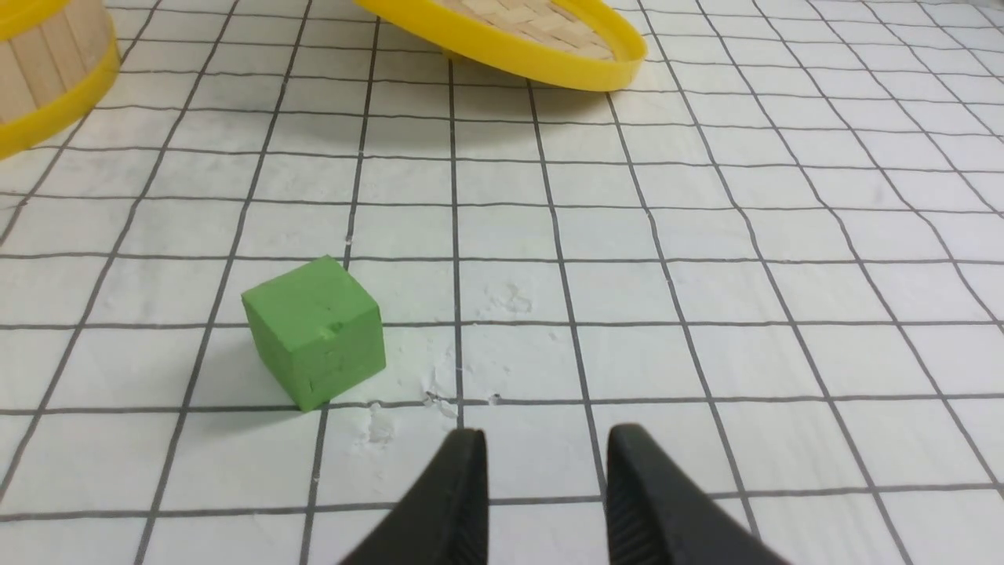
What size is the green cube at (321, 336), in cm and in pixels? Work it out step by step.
Physical size: about 4.6 cm
Edges: (289, 271), (348, 389)
Size in pixels = sqrt((348 - 289)^2 + (389 - 271)^2) = 132 px
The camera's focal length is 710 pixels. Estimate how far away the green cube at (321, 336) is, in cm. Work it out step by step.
Depth = focal length * physical size / size in pixels = 710 * 4.6 / 132 = 24.7 cm
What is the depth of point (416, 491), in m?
0.093
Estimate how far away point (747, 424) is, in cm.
26.1
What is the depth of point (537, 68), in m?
0.358
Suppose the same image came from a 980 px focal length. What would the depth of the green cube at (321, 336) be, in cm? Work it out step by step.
Depth = focal length * physical size / size in pixels = 980 * 4.6 / 132 = 34.2 cm
